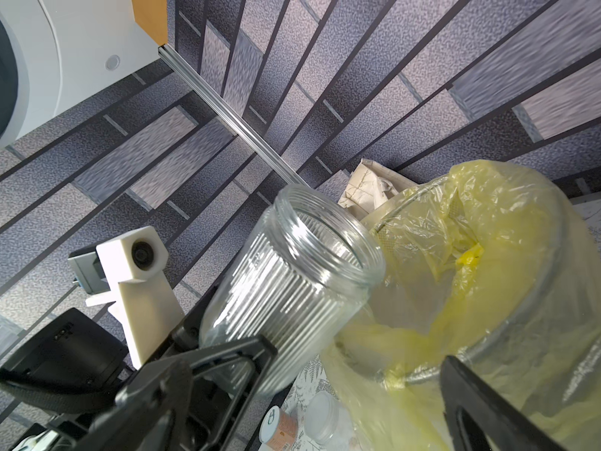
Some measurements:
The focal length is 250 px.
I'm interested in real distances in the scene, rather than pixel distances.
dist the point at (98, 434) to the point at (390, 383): 17.4 cm.
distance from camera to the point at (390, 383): 17.9 cm.
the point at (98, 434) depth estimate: 6.3 cm.
